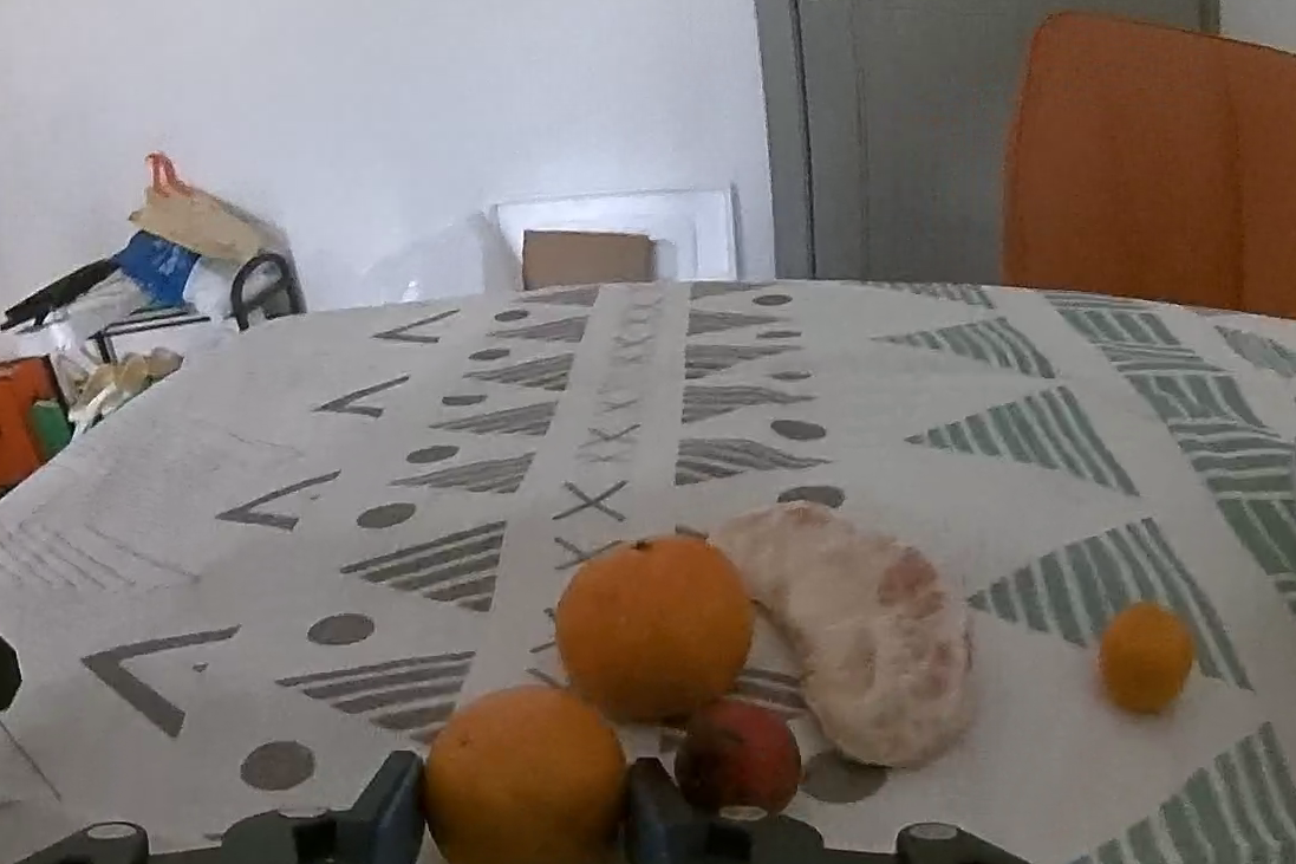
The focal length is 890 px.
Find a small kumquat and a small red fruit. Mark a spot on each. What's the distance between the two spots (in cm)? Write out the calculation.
Small kumquat: at (1146, 657), depth ≈ 16.1 cm
Small red fruit: at (736, 758), depth ≈ 15.0 cm
Offset in the image plane ≈ 10.2 cm
Depth offset = 16.1 − 15.0 = 1.1 cm
Straight-line distance = √(offset in the image plane² + depth offset²) = √(10.2² + 1.1²) = 10.3 cm
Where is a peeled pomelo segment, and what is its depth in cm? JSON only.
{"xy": [866, 645], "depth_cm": 18.4}
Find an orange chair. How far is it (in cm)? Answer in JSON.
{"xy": [1215, 173], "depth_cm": 49.7}
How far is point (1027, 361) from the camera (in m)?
0.307
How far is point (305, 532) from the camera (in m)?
0.279
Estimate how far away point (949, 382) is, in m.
0.301
